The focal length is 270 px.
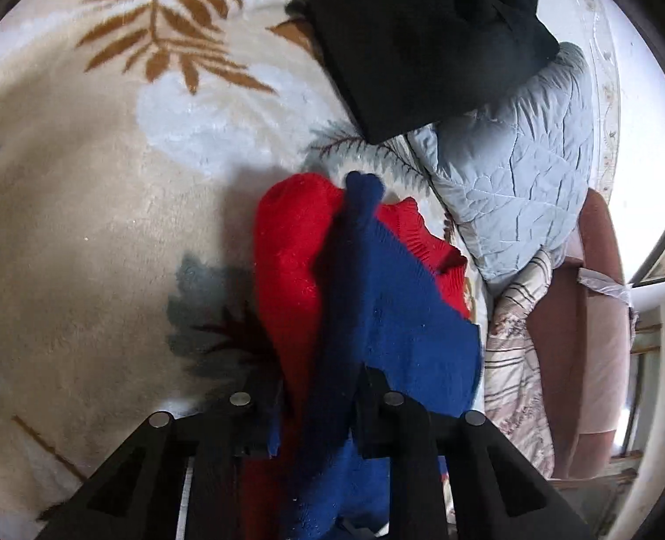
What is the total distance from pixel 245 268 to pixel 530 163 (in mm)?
372

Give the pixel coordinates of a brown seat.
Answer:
[594, 324]

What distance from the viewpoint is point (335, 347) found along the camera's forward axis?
0.093m

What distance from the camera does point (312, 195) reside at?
109mm

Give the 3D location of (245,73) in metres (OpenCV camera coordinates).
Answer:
(-0.048, -0.112, 0.118)

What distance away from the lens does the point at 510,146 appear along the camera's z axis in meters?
0.244

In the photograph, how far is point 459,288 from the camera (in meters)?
0.291

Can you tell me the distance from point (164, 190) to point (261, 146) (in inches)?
2.31

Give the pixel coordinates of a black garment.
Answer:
(418, 52)

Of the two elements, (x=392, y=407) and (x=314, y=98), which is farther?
(x=314, y=98)

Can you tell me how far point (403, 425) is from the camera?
65 mm

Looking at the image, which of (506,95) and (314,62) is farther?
(506,95)

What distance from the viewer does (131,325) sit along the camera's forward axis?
0.072 meters

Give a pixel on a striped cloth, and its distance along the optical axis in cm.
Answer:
[514, 333], 53.0 cm

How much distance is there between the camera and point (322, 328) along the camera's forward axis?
9.7 centimetres

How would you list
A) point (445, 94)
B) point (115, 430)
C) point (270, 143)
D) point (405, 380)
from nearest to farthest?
point (115, 430), point (270, 143), point (405, 380), point (445, 94)

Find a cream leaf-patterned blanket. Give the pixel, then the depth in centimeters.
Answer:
(110,236), 6.8 centimeters

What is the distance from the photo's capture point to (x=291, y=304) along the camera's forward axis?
0.096 m

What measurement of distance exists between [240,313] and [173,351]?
33 millimetres

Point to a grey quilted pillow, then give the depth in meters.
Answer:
(519, 175), 0.280 meters

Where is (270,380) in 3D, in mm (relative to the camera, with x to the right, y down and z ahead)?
(-22, 39, 88)

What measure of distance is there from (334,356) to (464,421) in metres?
0.050
